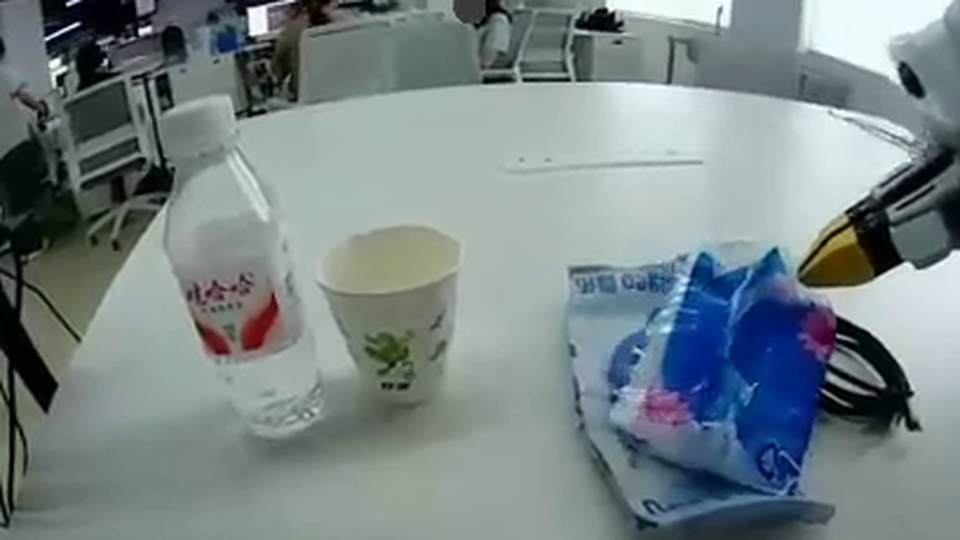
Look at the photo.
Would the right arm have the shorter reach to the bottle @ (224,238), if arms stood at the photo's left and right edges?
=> no
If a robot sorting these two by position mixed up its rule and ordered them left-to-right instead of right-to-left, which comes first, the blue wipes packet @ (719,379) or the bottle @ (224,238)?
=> the bottle
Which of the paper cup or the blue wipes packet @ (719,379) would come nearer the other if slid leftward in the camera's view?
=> the blue wipes packet
